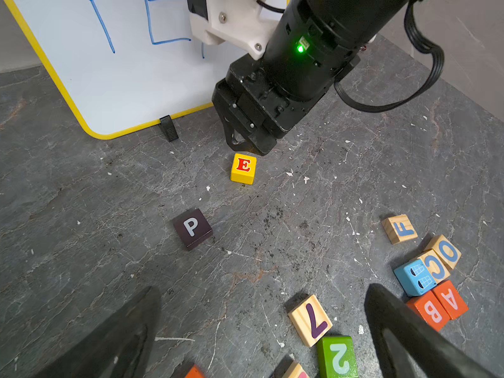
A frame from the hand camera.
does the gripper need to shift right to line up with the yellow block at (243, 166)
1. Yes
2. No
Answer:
2
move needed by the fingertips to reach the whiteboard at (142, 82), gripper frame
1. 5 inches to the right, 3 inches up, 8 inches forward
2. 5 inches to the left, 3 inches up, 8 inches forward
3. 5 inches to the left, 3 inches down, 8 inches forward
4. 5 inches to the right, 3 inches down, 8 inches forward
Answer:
2
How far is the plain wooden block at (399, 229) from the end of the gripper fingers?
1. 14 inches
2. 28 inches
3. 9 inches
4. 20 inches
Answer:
3
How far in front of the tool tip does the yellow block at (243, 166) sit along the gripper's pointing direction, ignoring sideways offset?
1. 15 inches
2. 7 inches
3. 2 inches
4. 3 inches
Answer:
2
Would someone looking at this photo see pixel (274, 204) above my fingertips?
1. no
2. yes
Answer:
2
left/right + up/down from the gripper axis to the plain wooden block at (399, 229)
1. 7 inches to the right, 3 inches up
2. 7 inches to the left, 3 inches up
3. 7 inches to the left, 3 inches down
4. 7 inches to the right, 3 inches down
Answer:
4
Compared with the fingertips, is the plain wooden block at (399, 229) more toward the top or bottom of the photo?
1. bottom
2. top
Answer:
2
